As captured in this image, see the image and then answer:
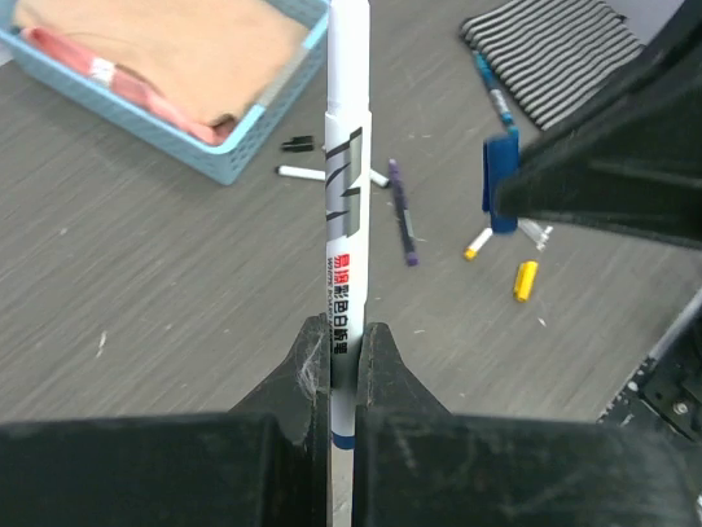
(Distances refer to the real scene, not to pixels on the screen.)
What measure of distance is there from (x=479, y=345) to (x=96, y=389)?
13.99 inches

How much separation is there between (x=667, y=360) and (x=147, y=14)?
0.616m

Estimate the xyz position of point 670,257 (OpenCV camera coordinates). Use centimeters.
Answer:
(33.9, -0.7, 53.6)

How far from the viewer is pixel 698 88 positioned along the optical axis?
154 mm

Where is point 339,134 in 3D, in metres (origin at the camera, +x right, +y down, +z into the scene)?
(-0.002, -0.028, 0.110)

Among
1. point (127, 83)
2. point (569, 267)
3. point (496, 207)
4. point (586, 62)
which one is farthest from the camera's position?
point (586, 62)

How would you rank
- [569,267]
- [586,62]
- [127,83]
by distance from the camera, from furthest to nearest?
[586,62], [569,267], [127,83]

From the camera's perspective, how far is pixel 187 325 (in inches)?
18.60

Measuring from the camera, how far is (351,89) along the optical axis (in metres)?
0.108

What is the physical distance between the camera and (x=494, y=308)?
1.644 ft

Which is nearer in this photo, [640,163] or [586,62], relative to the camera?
[640,163]

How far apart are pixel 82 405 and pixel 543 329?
0.435 metres

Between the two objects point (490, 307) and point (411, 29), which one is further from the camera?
point (411, 29)

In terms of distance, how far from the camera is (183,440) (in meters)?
0.040

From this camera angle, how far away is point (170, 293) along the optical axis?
0.481 meters

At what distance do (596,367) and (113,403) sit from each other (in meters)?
0.452

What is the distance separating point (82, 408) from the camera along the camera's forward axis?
1.445 feet

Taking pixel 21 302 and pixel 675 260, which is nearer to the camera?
pixel 21 302

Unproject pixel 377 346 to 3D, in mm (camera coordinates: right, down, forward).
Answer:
(6, 20, 121)

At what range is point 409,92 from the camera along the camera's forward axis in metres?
0.580

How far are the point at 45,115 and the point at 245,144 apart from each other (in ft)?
0.759

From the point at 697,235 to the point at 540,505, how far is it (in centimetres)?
18.1

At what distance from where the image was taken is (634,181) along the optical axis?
0.588 ft
